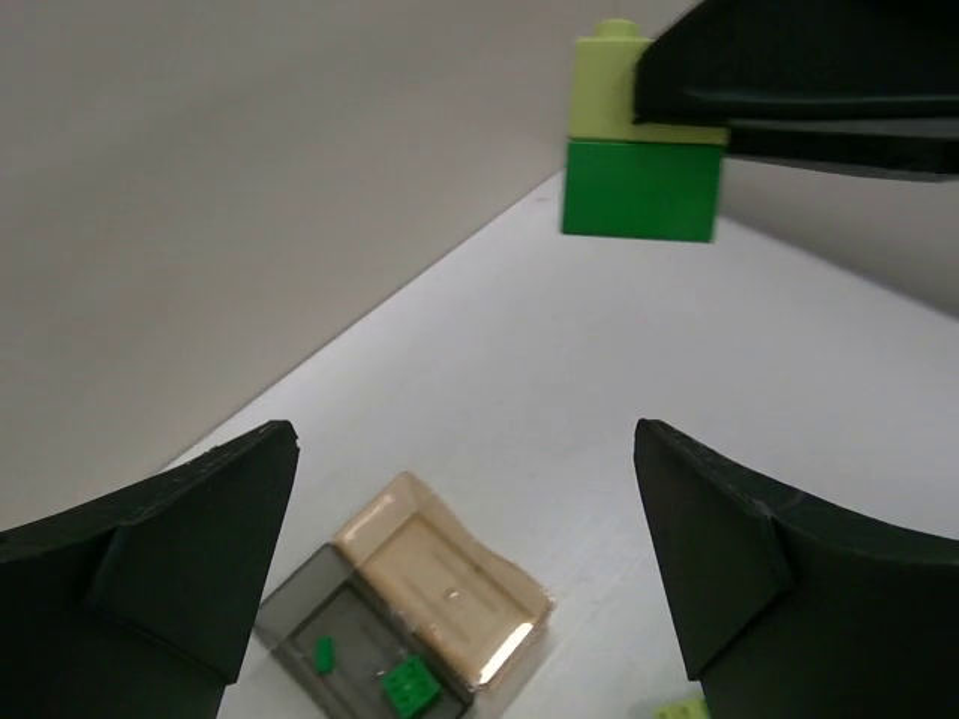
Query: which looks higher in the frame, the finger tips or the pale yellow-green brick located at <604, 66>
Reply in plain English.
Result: The pale yellow-green brick located at <604, 66> is higher in the frame.
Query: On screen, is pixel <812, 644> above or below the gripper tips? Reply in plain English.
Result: Pixel <812, 644> appears below the gripper tips in the shot.
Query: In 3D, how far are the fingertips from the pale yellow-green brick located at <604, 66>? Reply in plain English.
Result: Distance is 3.5 inches.
